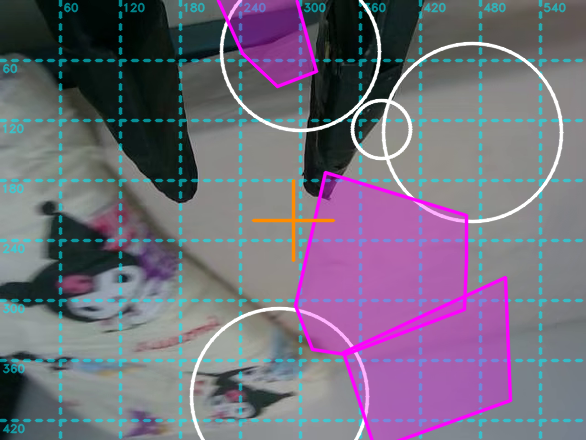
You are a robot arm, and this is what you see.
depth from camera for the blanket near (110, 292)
It's about 0.487 m away.
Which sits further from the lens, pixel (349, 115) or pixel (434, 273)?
Pixel (434, 273).
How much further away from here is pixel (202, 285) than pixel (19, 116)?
0.244 m farther.
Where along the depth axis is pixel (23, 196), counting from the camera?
It's 0.390 m away.
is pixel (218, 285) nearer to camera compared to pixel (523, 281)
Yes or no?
yes
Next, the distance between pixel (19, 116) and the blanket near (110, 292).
Approximately 0.229 m.
